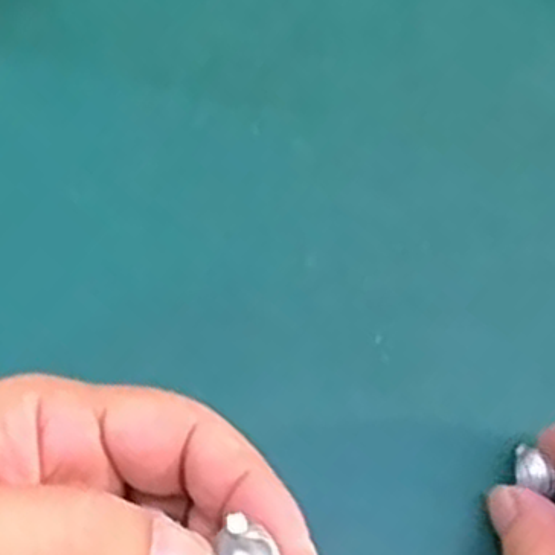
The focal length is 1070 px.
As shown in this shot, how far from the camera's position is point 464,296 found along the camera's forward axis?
32.9 centimetres

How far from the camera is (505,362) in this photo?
322 mm

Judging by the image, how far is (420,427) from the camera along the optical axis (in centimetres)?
31.2

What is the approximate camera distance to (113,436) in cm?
22.6

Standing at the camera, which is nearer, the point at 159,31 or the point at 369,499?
the point at 369,499

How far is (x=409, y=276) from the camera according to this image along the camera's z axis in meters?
0.329

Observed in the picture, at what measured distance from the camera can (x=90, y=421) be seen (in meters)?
0.227

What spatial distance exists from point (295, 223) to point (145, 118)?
0.057 metres

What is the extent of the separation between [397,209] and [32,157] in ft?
0.369

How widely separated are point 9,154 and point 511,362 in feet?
0.531

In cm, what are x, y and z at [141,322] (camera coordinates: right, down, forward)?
(-4.0, 1.3, 31.3)

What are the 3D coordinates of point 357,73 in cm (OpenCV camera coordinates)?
(2.5, -6.4, 35.3)

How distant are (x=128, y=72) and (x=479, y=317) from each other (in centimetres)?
13.2

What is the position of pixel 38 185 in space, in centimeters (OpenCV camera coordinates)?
(-7.2, -2.8, 32.2)

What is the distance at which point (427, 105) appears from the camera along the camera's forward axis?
0.352m

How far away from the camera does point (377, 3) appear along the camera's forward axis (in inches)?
14.31

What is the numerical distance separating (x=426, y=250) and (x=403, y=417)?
5.3 cm

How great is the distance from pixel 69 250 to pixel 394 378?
103mm

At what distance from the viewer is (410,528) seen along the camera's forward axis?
0.302 metres
